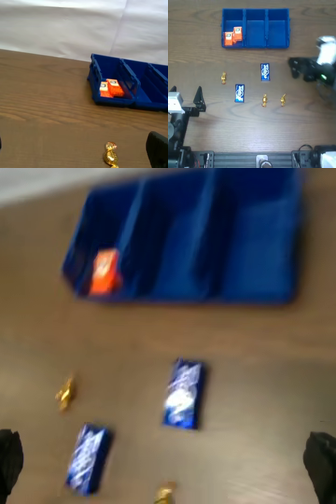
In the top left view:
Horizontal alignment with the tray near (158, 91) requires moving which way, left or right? That's right.
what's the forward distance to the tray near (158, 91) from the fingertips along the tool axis I'd say 31.4 centimetres.
